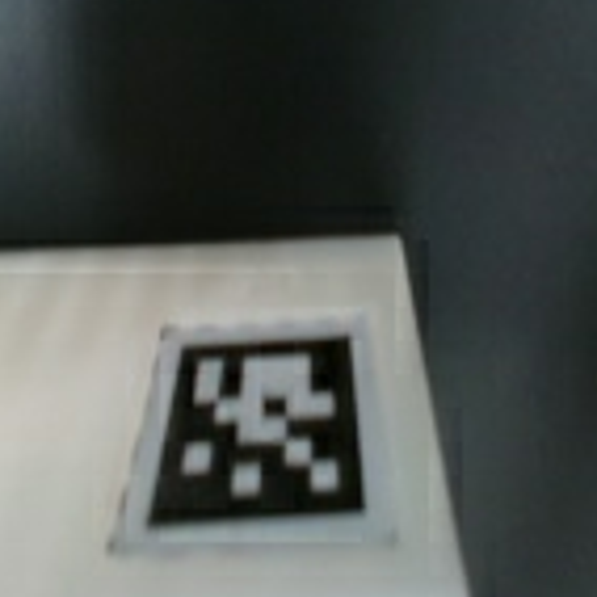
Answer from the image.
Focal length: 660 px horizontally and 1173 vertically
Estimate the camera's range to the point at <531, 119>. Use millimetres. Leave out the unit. 88
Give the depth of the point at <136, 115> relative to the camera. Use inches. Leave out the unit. 3.6
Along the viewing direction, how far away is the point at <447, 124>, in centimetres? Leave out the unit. 8.8
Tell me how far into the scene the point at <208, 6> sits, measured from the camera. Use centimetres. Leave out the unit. 8.6
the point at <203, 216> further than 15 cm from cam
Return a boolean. false
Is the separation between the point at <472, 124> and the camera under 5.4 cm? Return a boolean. false
